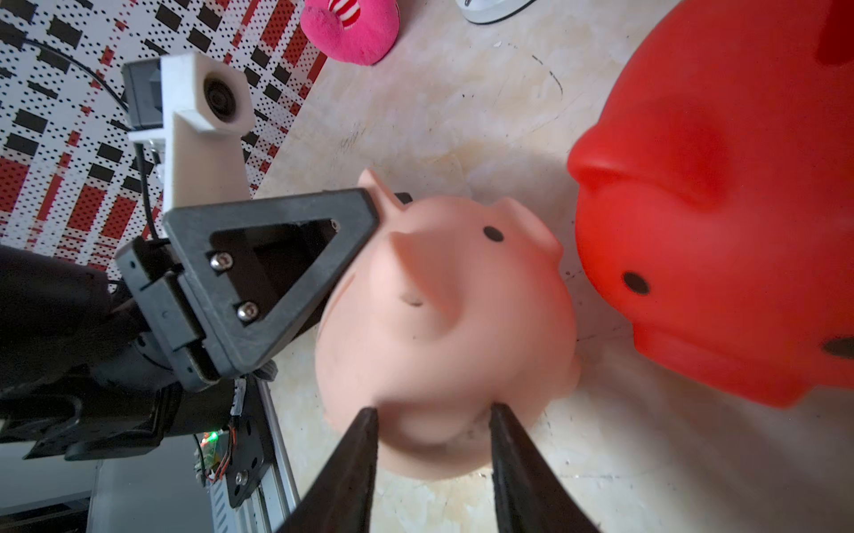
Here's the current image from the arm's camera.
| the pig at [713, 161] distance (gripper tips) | 3.9 inches |
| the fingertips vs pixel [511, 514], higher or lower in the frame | higher |
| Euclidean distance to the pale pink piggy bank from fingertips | 1.2 inches |
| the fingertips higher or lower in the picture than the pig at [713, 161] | lower |
